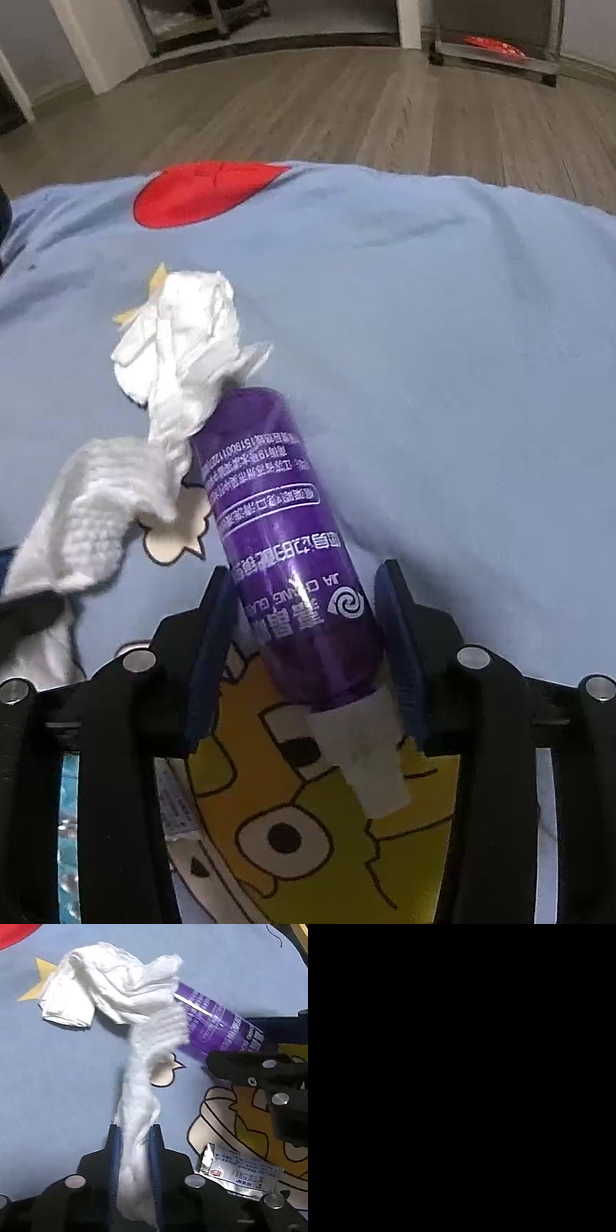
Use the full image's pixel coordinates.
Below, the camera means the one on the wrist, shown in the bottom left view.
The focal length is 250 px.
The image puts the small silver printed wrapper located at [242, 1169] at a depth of 136 mm.
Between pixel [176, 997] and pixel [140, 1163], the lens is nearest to pixel [140, 1163].
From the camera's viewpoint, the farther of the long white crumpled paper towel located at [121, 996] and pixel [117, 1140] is the long white crumpled paper towel located at [121, 996].
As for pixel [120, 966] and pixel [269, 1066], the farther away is pixel [120, 966].
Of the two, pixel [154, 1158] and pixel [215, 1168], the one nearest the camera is pixel [154, 1158].
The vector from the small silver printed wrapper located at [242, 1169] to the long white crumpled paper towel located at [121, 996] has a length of 123 mm.
